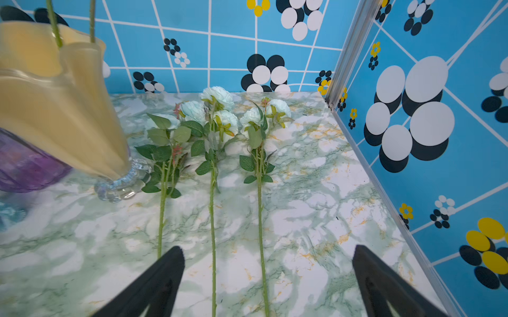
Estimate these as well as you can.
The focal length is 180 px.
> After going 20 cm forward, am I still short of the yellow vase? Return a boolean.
False
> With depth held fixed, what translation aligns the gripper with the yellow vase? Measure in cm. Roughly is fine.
left 22, up 5
